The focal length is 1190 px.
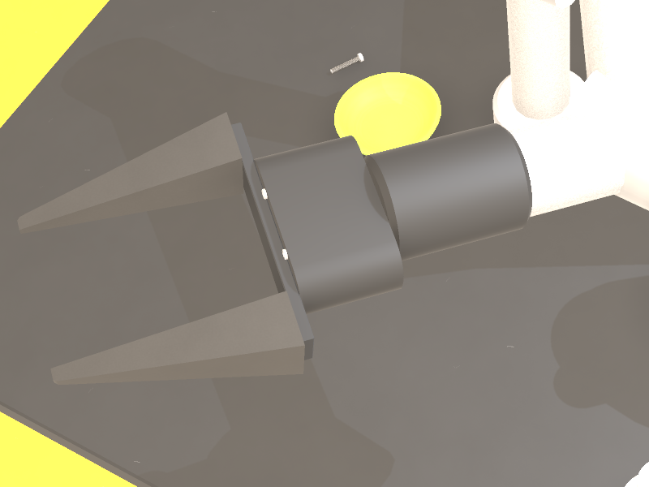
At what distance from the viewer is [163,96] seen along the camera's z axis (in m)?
1.058

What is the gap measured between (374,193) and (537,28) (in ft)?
1.100

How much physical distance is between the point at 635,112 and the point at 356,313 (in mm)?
365

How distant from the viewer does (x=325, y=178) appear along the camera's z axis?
0.566 m

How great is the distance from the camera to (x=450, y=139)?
0.573 meters

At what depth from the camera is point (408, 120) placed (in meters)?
0.990

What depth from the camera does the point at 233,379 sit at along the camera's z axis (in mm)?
886

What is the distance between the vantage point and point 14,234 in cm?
99.9

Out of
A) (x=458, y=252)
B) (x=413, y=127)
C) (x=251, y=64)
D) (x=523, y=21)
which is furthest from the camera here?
(x=251, y=64)

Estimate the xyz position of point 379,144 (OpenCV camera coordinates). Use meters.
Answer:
(0.045, -0.082, 0.981)

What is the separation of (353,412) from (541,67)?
289 mm

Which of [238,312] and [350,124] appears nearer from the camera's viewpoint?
[238,312]

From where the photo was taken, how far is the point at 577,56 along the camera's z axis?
1002 mm

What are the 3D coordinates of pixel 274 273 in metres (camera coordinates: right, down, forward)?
(-0.024, 0.014, 0.563)

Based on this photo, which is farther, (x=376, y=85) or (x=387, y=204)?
(x=376, y=85)

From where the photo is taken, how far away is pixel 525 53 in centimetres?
87.1

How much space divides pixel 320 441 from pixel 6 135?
1.407ft

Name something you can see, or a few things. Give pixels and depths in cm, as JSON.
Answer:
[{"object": "bolt", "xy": [349, 62], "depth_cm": 103.6}]
